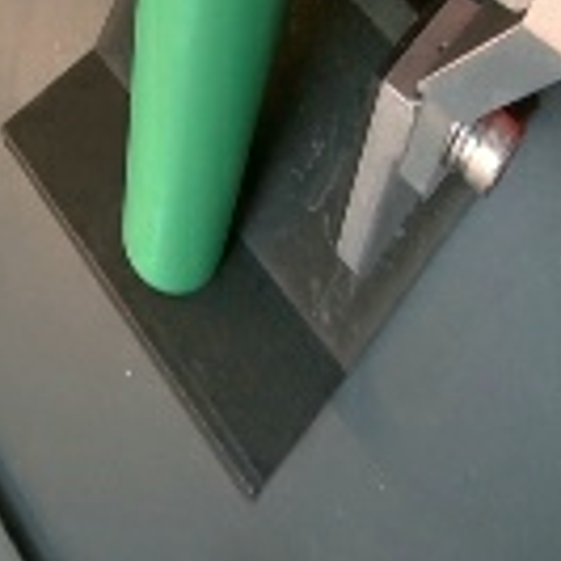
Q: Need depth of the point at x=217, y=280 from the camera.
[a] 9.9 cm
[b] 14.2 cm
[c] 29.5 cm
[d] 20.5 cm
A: d
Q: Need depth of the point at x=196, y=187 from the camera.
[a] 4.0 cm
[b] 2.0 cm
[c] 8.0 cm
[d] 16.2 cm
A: d
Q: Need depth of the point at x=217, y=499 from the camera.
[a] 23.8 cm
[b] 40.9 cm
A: a
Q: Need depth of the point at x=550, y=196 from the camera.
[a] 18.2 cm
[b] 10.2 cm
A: a
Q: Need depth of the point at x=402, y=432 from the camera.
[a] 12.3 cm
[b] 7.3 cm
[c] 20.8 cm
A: c
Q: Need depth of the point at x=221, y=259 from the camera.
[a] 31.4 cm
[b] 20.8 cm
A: b
